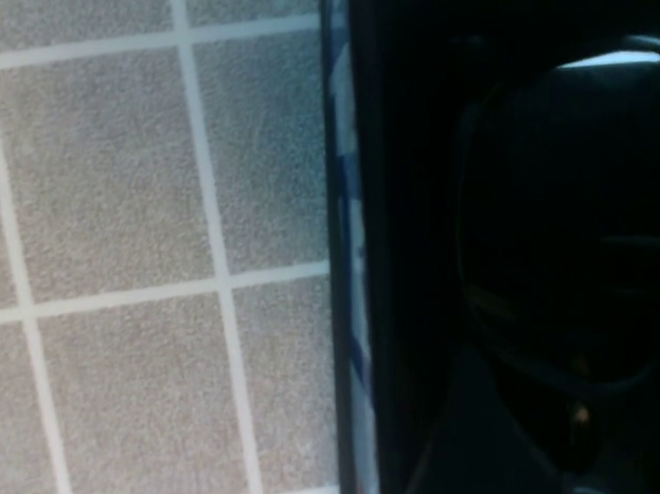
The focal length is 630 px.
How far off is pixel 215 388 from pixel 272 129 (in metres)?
0.06

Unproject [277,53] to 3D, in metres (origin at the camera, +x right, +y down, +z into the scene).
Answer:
(-0.010, -0.038, 0.127)

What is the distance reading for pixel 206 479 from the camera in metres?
0.14

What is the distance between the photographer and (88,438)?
0.440 ft

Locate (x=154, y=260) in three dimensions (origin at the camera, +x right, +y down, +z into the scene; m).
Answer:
(-0.036, 0.003, 0.130)

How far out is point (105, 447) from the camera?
0.14 meters

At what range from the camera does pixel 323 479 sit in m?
0.14

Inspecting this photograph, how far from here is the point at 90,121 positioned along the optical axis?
0.412ft

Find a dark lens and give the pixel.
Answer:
[562,238]

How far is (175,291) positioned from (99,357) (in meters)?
0.02

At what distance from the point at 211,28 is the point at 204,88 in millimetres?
12

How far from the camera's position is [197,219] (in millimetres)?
129

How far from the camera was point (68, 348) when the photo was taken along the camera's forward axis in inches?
5.14

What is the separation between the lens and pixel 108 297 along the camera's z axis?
13.0 cm
